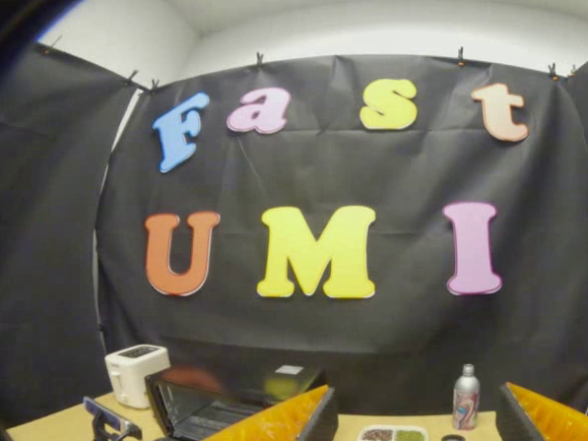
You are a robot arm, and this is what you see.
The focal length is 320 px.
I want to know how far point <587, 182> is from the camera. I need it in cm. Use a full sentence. Looking through the camera, point <587, 182> is about 68.1 centimeters away.
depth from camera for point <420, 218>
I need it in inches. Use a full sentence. From where the picture was taken, point <420, 218> is about 33.4 inches away.
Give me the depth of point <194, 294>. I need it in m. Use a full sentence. Point <194, 294> appears at a camera distance of 0.977 meters.
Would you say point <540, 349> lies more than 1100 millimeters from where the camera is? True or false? false
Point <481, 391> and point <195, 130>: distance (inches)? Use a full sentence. A string stretched from point <481, 391> to point <195, 130> would measure 55.2 inches.
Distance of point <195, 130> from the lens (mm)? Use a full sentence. The z-distance from the camera to point <195, 130> is 1152 millimeters.
